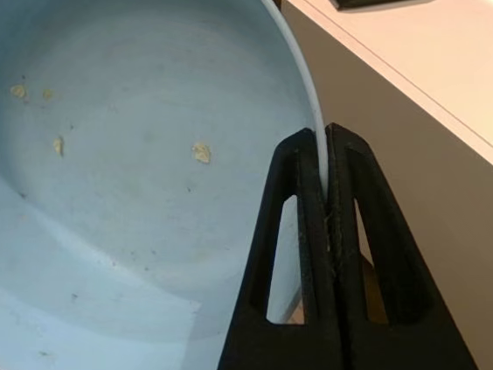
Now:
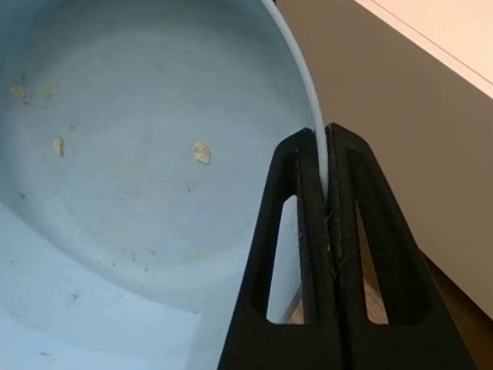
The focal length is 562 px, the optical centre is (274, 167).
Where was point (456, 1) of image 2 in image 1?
[485, 66]
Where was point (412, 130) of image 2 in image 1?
[432, 214]
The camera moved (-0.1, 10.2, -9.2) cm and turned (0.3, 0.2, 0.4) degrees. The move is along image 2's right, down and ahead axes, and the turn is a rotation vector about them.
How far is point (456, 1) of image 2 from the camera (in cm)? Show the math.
In image 1: (485, 66)
Lens distortion: small
With the camera's turn undone = (485, 66) rotated by (-0.3, -0.2, -0.4) degrees = (482, 68)
Parallax in y = 68 − 1 = 67 px
Pixels from centre = 68 − 167 = -99 px
Depth = (focal length × move down − pixels from centre × move ahead) ÷ parallax = (562 × 10.2 − (-99) × (-9.2)) ÷ 67 = (5732.4 − 910.8) ÷ 67 = 4821.6 ÷ 67 = 72.0 cm
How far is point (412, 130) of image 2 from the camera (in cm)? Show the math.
In image 1: (432, 214)
Lens distortion: small
With the camera's turn undone = (432, 214) rotated by (-0.3, -0.2, -0.4) degrees = (430, 216)
Parallax in y = 216 − 130 = 86 px
Pixels from centre = 216 − 167 = 49 px
Depth = (focal length × move down − pixels from centre × move ahead) ÷ parallax = (562 × 10.2 − 49 × (-9.2)) ÷ 86 = (5732.4 − (-450.8)) ÷ 86 = 6183.2 ÷ 86 = 71.9 cm
